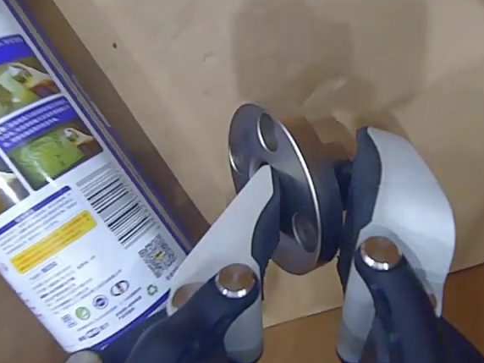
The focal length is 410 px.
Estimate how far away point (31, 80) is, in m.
0.136
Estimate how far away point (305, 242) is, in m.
0.123
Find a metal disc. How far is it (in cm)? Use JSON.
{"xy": [312, 214], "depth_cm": 11.6}
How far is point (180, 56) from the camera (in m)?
0.164
